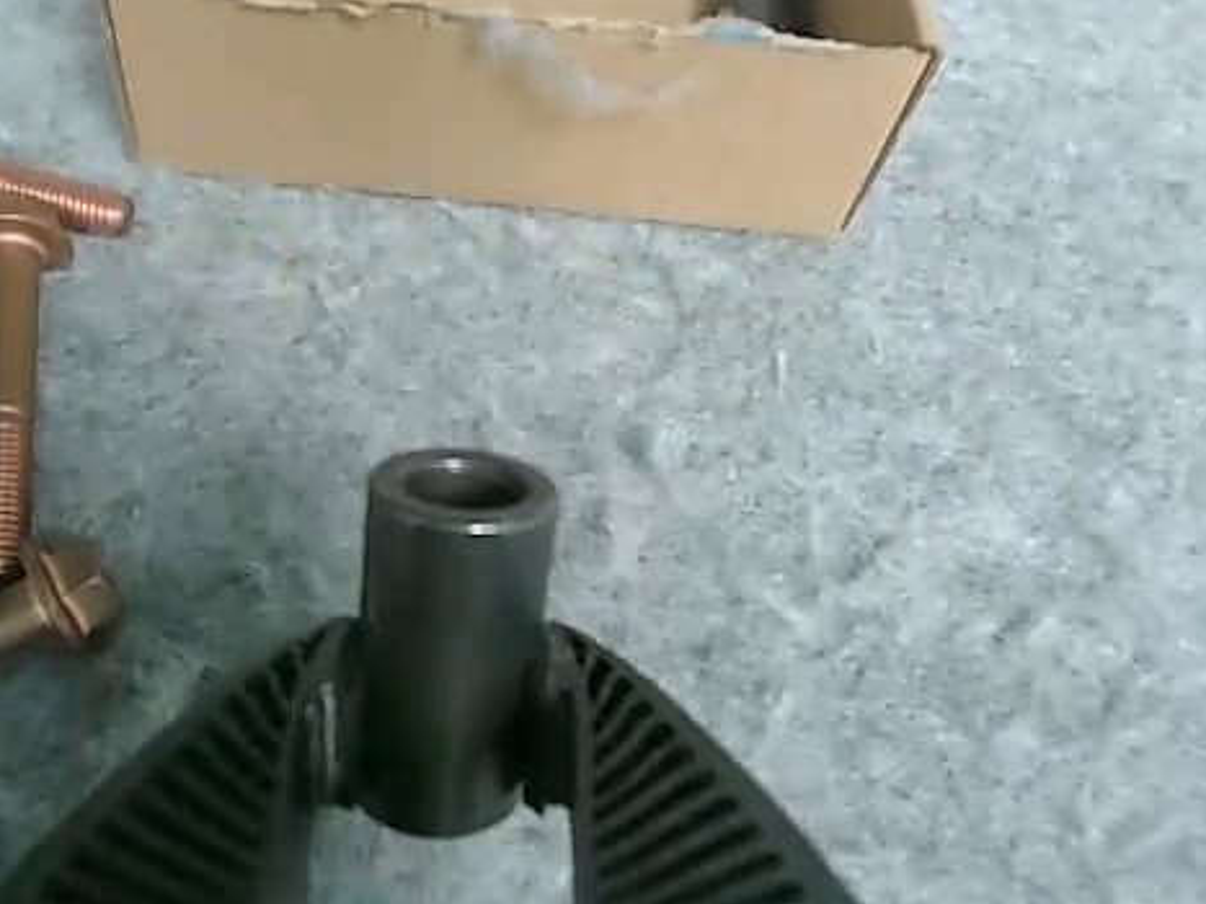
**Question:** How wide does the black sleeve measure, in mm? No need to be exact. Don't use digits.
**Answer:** eighteen millimetres

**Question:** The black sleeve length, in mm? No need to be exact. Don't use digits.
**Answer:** forty-two millimetres

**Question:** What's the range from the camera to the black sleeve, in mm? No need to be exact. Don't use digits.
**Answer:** one hundred fifteen millimetres

